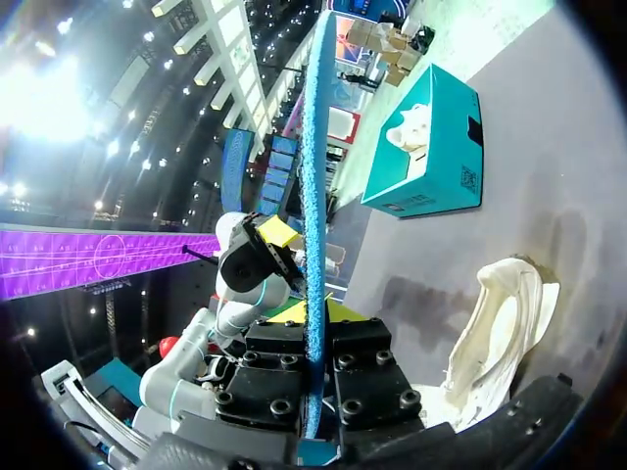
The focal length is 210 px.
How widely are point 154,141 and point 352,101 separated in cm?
711.3

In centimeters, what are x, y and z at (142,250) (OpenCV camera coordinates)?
(-579.2, 82.2, 500.9)

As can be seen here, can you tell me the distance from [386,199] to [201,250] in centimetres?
908.9

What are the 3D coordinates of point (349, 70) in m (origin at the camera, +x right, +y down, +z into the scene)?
(1.191, -5.882, 6.254)

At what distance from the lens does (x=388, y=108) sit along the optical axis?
4.02 m

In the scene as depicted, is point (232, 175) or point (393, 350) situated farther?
point (232, 175)

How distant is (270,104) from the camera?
7698 millimetres

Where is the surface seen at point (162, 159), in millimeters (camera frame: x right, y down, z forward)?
(-4863, -2069, 4900)

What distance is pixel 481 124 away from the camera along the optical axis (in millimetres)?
302

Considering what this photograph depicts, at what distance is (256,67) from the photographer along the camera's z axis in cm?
641.8

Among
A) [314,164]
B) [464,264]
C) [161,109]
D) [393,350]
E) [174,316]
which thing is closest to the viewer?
[314,164]

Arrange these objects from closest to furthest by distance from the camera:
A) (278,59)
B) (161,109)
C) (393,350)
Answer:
(393,350), (161,109), (278,59)

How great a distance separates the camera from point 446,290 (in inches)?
12.98

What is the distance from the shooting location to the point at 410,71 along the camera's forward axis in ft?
9.81

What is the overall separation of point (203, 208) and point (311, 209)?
8986mm

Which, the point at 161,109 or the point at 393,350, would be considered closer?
the point at 393,350

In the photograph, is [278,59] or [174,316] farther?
[278,59]

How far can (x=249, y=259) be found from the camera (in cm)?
28.3

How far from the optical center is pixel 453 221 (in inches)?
14.59

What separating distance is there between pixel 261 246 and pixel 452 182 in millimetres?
319

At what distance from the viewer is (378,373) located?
6.0 cm

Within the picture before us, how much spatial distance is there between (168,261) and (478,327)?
8902mm

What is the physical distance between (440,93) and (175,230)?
27.636 feet
